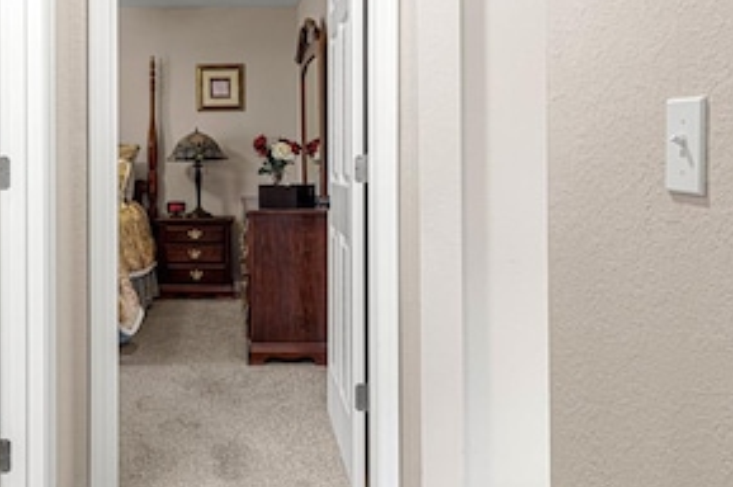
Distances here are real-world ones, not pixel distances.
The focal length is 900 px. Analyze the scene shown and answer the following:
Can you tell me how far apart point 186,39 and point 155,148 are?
944 mm

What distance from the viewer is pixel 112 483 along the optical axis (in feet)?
8.86

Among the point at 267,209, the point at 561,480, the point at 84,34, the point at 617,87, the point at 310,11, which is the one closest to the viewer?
the point at 617,87

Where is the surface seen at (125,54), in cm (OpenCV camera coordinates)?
(-195, -153, 700)

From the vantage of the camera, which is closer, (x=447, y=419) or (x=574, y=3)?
(x=574, y=3)

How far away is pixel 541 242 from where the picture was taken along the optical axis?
2767 mm

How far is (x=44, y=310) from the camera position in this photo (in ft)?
7.09

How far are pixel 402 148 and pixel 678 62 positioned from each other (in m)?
1.65

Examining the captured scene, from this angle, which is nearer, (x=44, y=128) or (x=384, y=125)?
(x=44, y=128)

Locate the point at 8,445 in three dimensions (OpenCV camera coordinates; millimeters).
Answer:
(-885, 502, 2179)

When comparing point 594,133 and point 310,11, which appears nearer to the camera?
point 594,133

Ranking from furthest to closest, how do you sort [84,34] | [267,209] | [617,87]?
1. [267,209]
2. [84,34]
3. [617,87]

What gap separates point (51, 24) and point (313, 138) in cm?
386

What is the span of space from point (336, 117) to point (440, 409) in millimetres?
1430

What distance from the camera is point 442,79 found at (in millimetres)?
2542

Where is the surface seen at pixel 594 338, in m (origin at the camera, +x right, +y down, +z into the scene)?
(0.30, 0.12, 1.31)

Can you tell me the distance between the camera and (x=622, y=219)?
1.21 metres

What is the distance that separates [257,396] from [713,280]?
3.21 meters

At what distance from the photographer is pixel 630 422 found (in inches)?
47.9

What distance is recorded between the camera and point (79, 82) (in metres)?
2.51

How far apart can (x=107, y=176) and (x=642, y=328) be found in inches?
71.0

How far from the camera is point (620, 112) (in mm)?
1204

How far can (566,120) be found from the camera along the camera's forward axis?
4.54 feet
